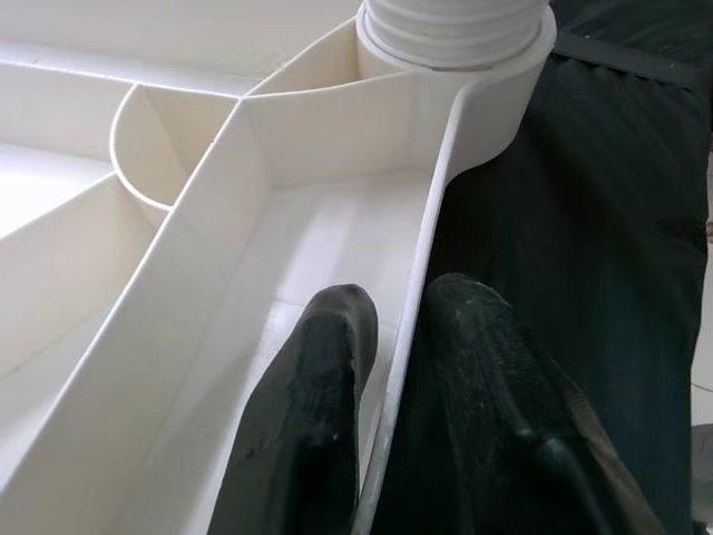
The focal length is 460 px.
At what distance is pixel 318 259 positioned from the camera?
0.145 metres

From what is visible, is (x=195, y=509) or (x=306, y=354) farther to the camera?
(x=195, y=509)

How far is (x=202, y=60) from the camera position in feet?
0.674

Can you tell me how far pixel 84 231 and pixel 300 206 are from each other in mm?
65

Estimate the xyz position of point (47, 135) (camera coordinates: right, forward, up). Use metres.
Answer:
(-0.118, 0.170, 0.048)

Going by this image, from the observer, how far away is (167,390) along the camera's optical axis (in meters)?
0.117

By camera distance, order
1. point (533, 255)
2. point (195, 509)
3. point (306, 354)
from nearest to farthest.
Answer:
point (306, 354)
point (195, 509)
point (533, 255)

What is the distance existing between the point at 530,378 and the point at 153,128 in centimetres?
13.8

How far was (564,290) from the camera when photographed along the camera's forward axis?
0.457 feet

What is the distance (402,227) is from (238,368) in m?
0.066

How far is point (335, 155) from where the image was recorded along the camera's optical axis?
151 millimetres

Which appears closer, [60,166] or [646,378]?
[646,378]

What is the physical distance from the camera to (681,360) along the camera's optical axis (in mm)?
123

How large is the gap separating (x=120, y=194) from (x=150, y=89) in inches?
1.39

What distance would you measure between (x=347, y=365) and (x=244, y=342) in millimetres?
71

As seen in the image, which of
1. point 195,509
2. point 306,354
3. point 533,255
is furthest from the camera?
point 533,255

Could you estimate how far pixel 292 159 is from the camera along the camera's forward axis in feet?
0.494

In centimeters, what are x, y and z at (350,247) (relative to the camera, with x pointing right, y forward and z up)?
(-0.4, 14.6, 0.5)

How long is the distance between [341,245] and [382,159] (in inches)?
1.30

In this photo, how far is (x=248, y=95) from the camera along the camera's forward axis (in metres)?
0.140

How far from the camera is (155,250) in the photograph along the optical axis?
105 mm

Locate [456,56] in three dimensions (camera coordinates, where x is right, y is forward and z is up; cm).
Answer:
(2.6, 12.6, 5.8)
